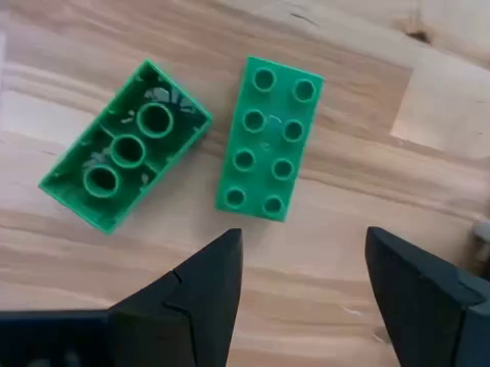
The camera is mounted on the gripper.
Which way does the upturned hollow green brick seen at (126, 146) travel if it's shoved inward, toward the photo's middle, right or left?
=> Right.
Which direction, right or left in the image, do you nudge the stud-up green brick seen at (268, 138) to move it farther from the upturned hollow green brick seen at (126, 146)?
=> Right.
